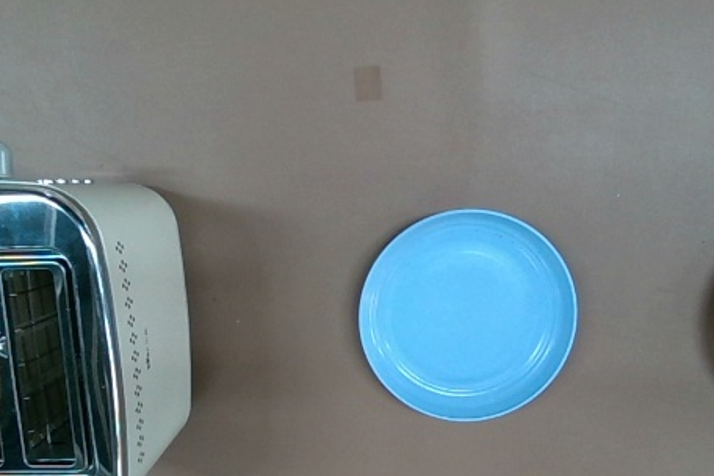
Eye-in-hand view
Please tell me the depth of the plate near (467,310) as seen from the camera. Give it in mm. approx. 568 millimetres
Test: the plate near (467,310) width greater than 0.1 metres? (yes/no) yes
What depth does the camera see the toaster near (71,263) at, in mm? approx. 392 millimetres
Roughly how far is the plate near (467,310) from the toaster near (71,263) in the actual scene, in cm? approx. 34.1 centimetres
